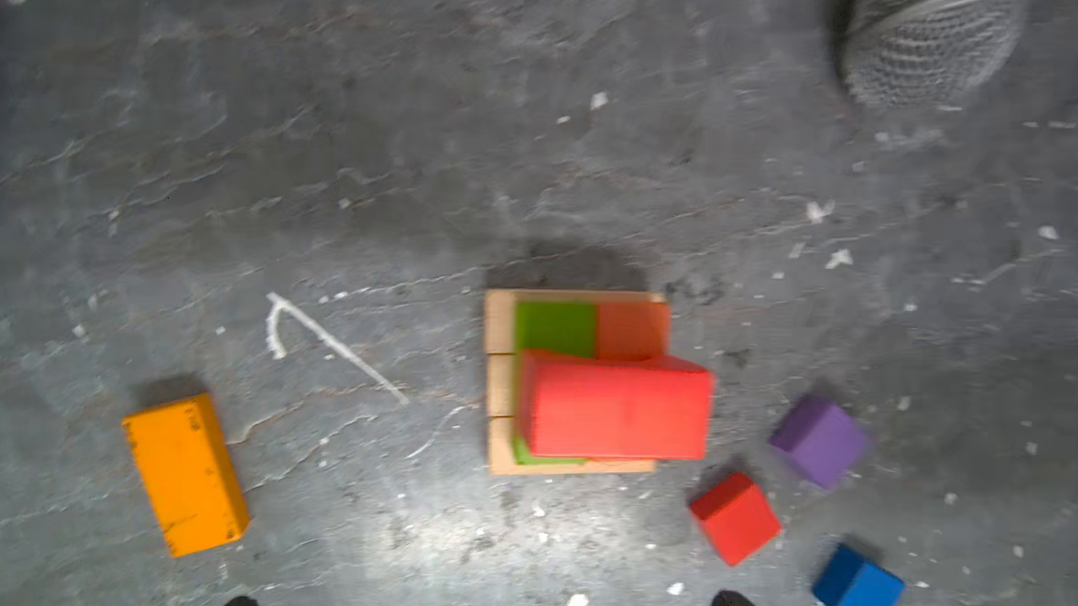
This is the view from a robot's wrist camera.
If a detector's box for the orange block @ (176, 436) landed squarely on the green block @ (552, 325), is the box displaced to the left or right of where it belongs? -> right
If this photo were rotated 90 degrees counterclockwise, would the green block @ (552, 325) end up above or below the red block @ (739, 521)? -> below
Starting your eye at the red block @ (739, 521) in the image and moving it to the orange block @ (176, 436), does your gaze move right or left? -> left
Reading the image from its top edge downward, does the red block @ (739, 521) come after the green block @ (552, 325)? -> yes
